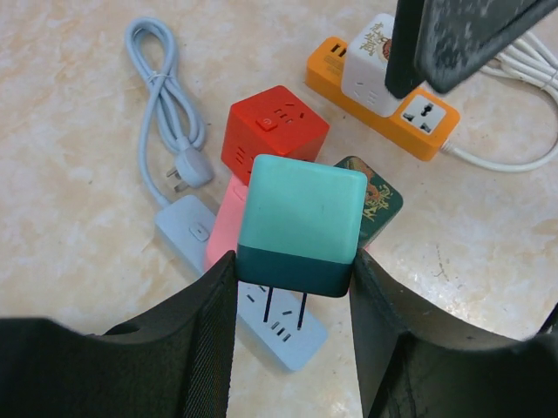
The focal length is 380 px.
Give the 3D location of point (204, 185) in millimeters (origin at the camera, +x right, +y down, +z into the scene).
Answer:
(-72, -23, 371)

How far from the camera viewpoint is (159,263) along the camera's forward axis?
348 mm

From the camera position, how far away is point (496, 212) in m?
0.348

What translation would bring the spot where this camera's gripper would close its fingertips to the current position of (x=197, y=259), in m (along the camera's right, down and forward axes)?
(-0.073, 0.021, 0.160)

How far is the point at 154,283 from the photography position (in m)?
0.342

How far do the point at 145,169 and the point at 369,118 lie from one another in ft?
0.730

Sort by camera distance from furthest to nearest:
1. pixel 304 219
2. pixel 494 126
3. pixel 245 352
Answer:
pixel 494 126, pixel 245 352, pixel 304 219

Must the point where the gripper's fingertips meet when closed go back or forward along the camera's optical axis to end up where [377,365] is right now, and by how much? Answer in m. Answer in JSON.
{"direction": "back", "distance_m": 0.052}

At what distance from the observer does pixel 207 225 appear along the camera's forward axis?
0.327 metres

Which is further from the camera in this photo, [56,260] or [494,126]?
[494,126]

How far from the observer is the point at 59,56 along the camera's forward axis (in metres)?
0.436

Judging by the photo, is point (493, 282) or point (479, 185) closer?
point (493, 282)

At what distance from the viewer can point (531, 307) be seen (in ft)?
1.039

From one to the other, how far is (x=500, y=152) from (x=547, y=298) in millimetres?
145

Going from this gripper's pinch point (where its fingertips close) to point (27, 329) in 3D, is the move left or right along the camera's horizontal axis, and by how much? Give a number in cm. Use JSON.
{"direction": "left", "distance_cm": 3.0}

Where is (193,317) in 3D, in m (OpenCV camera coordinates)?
(-0.018, 0.023, 0.082)

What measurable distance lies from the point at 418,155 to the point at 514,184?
0.098 metres

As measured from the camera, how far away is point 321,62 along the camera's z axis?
37.8cm

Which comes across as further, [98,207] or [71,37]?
[71,37]

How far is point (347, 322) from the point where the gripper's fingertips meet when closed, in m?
0.197

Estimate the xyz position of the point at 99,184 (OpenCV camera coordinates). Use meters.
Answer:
(-0.176, -0.025, 0.378)

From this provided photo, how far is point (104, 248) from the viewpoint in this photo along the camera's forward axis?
35.5cm

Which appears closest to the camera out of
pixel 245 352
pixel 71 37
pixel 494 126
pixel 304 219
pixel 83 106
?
pixel 304 219

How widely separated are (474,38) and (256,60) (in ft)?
1.170

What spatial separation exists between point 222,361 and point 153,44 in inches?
16.70

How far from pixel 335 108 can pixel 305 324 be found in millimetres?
224

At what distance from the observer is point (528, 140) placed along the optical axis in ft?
1.219
